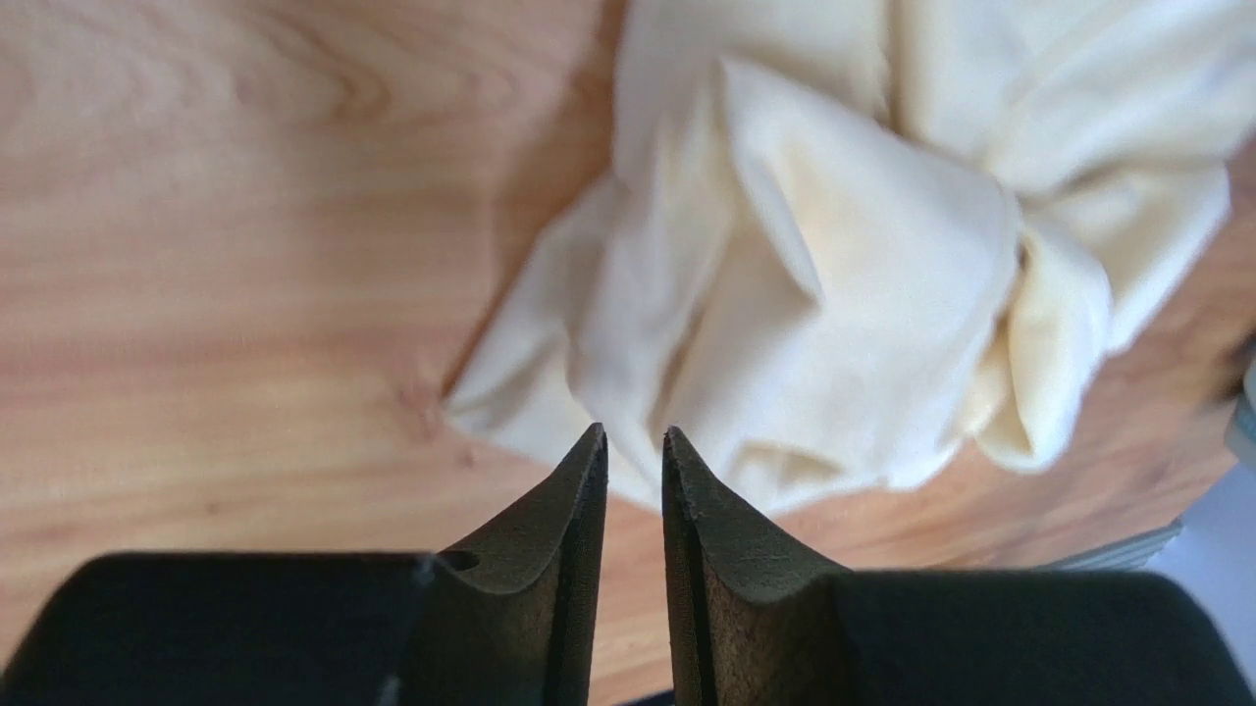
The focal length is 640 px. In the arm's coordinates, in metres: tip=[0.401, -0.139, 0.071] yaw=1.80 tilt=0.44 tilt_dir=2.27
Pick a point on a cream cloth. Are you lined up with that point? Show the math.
Cream cloth: pixel (900, 217)
Where the gripper would land: (570, 325)
Offset right in the picture ≈ 0.087 m
Offset up in the picture ≈ 0.031 m
Picture right, in the arm's axes = (cos(yaw), sin(yaw)) = (cos(1.80), sin(1.80)) = (-0.227, 0.974)
Picture up, in the arm's axes = (-sin(yaw), cos(yaw)) = (-0.974, -0.227)
Move = offset right · picture right + offset up · picture up = 0.087 · (-0.227, 0.974) + 0.031 · (-0.974, -0.227) = (-0.050, 0.078) m
New position = tip + move = (0.401, -0.139) + (-0.050, 0.078) = (0.351, -0.061) m
Distance to move = √((-0.050)² + 0.078²) = 0.093 m
Lined up (within 0.02 m)? 0.093 ≥ 0.02, so no
